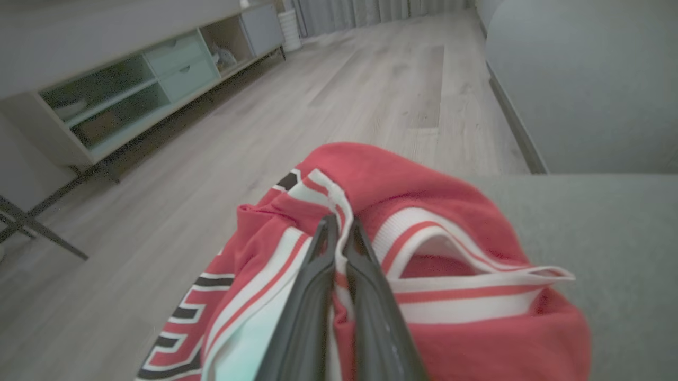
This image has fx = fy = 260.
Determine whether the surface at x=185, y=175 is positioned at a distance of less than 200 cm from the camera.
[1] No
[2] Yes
2
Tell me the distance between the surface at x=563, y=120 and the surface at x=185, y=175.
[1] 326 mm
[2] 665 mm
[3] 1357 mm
3
